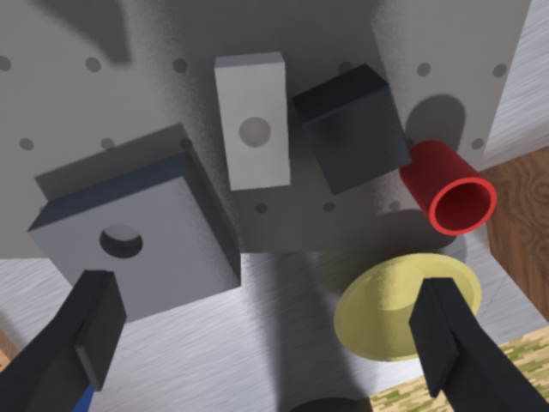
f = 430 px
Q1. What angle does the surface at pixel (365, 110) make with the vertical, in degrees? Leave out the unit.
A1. 90

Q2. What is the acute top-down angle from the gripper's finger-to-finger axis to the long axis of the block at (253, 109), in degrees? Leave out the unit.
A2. 85

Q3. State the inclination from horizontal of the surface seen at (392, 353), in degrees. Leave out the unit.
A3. 49

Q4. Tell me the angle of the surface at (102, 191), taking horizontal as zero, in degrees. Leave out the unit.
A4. 90

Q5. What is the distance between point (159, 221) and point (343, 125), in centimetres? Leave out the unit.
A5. 10.2

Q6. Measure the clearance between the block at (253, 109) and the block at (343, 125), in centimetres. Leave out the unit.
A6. 0.4

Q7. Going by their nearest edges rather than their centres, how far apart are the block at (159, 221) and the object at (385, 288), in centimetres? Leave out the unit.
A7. 6.1

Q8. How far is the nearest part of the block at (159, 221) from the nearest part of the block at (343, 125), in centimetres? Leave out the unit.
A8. 6.1

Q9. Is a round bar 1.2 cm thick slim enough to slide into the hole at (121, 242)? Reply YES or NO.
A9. YES

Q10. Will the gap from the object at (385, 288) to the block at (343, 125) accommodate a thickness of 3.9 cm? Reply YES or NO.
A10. YES

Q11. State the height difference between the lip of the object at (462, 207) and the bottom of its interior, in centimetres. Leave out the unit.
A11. 3.7

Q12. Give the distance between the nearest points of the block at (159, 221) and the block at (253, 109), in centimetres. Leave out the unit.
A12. 1.7

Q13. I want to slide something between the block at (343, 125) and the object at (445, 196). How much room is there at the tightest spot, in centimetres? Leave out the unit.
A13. 1.8

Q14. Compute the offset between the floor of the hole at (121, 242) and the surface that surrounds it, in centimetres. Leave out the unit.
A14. 1.0

